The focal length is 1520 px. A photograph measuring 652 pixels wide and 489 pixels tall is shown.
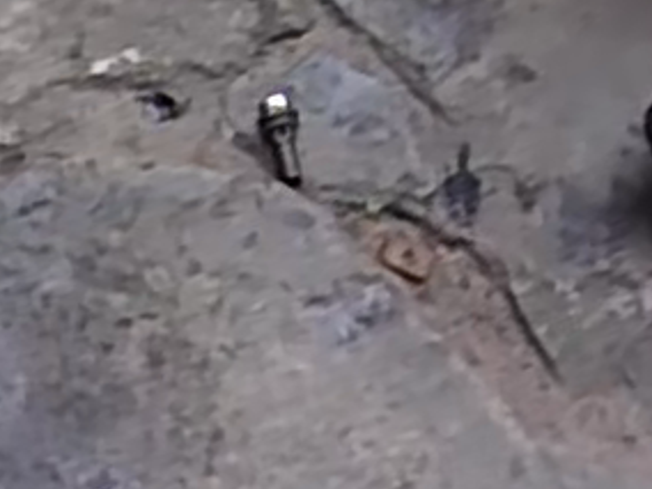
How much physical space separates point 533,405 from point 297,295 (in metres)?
0.084

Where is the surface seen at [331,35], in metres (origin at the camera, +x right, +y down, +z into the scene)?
(0.002, -0.072, 0.530)

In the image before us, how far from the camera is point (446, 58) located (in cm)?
52.8

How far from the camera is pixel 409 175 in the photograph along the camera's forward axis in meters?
0.514

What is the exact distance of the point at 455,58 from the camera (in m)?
0.528

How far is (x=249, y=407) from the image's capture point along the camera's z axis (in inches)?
19.02

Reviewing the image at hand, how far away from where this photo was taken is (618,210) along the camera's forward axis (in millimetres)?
515

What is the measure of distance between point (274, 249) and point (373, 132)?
55 mm

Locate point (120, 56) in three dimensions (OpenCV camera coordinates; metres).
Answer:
(-0.071, -0.065, 0.524)

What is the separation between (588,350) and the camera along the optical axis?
502mm

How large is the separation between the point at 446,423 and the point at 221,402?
71mm

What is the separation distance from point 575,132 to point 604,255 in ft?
0.148

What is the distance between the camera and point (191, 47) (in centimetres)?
52.7

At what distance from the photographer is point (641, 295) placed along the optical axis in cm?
50.4

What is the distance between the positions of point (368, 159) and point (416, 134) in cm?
1.9

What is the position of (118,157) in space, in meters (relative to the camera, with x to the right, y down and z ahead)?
(-0.070, -0.029, 0.508)

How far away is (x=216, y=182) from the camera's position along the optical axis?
50.4 cm
